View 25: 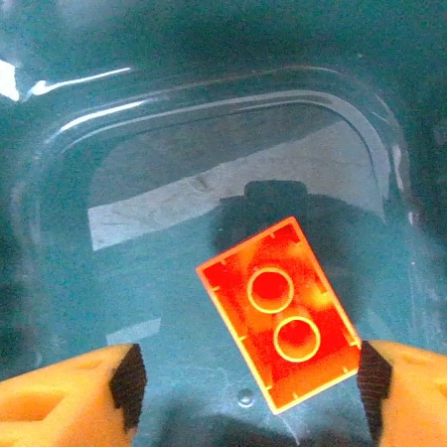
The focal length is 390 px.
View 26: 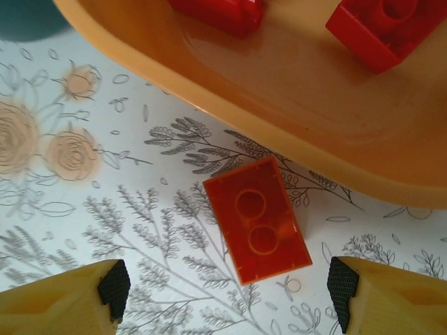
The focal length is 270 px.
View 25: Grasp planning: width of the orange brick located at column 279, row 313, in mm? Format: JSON {"result_mm": 31}
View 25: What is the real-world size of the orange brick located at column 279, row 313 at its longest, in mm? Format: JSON {"result_mm": 47}
